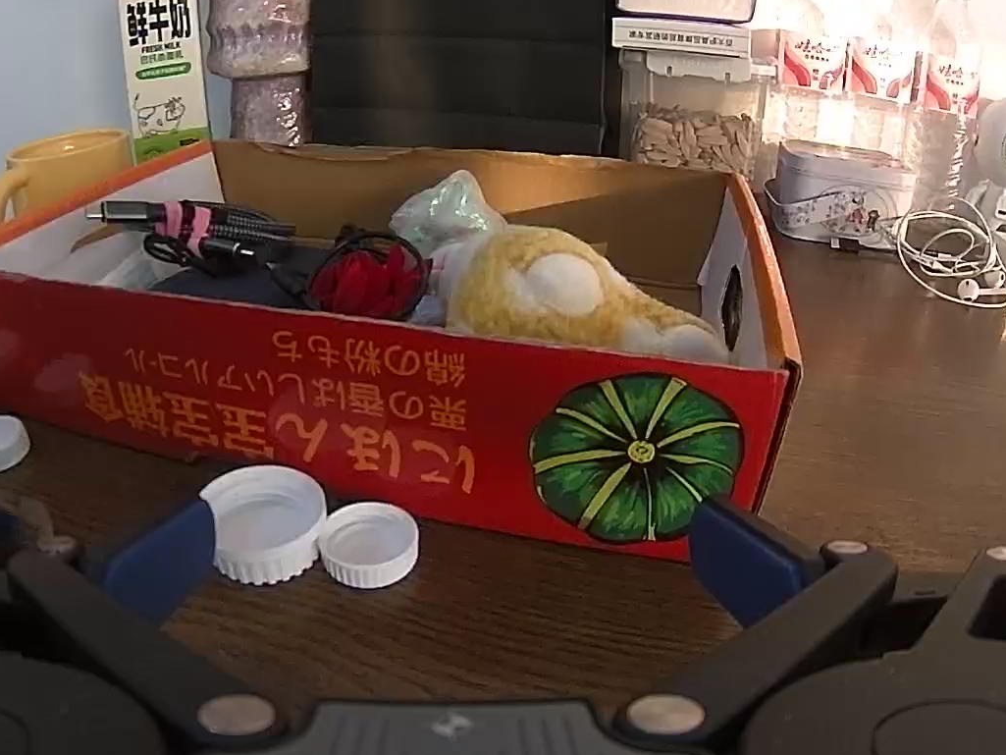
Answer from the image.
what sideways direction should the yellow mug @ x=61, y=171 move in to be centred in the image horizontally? Right.
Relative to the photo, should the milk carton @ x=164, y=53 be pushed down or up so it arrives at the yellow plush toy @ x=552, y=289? Down.
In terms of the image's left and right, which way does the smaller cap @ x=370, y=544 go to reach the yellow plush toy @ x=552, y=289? Right.
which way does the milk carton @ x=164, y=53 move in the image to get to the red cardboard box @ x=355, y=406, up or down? Down.
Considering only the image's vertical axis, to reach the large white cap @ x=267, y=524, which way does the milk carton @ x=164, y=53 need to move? Down.
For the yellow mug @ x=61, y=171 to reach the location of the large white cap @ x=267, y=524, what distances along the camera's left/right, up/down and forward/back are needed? Right by 20.7 cm, then down by 16.3 cm, then back by 22.3 cm.
